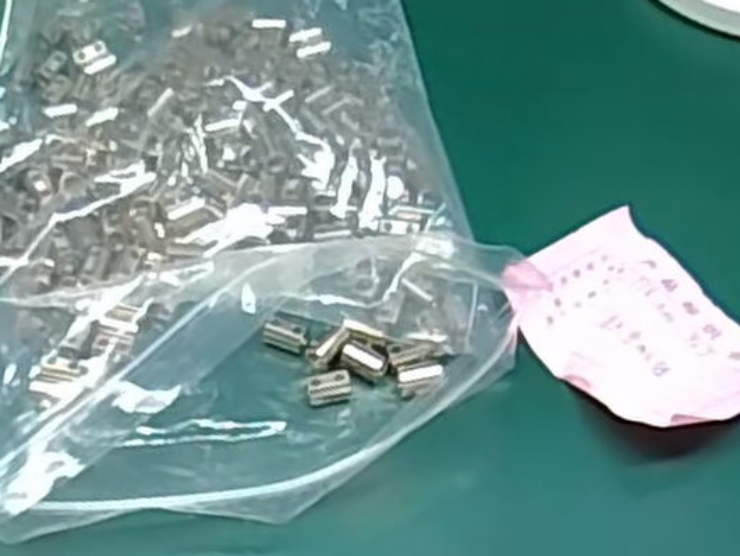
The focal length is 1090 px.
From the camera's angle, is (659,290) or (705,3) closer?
(659,290)

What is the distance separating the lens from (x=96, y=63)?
0.456 meters

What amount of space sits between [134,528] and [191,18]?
238 mm

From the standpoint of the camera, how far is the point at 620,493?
34.9 cm

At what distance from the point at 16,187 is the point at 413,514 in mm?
192

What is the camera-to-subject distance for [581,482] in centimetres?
35.1

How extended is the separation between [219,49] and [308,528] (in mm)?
220

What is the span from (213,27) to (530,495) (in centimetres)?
24.4

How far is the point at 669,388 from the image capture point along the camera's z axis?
1.167 ft

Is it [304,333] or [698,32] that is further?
[698,32]

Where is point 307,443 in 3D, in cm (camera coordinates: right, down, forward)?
(-2.0, 5.4, 35.2)

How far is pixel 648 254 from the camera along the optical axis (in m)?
0.399

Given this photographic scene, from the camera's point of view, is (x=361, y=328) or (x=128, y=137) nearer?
(x=361, y=328)

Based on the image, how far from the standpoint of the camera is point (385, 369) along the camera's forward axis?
0.366 metres

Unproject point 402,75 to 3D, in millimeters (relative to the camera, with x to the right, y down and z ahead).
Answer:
(12, -80, 442)

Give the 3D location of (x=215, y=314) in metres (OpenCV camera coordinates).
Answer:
(-0.054, 0.013, 0.374)

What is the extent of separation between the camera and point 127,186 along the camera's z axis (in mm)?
399

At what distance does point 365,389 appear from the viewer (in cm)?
36.5

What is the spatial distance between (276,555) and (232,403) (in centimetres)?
5.6

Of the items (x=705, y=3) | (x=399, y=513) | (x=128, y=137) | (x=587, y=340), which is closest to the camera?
(x=399, y=513)

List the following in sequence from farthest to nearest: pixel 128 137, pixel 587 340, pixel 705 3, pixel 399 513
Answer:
pixel 705 3 > pixel 128 137 > pixel 587 340 > pixel 399 513

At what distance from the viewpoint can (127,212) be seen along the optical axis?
38.8cm

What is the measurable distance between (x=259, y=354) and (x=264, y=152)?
8.7 cm
